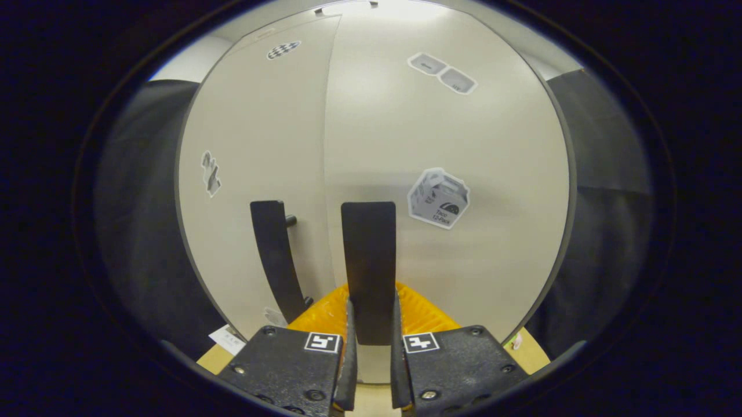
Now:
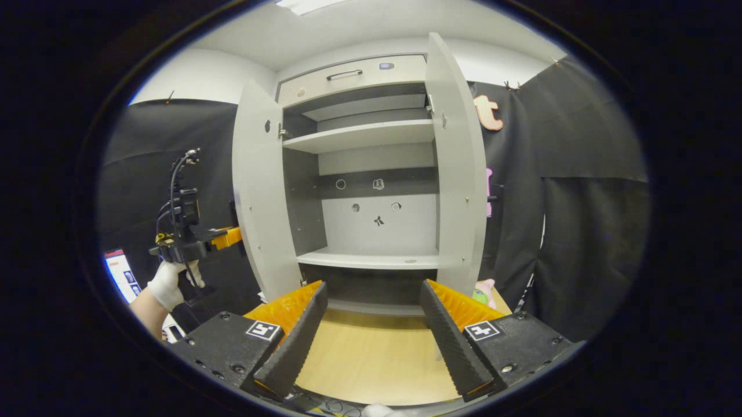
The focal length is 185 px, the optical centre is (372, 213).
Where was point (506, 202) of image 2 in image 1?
hidden
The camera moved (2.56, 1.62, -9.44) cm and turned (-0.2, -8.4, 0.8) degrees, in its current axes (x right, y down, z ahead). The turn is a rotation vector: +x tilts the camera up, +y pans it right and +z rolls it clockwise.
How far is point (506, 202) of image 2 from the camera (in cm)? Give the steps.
In image 1: hidden, so can't triangulate
Estimated depth: about 25.0 cm
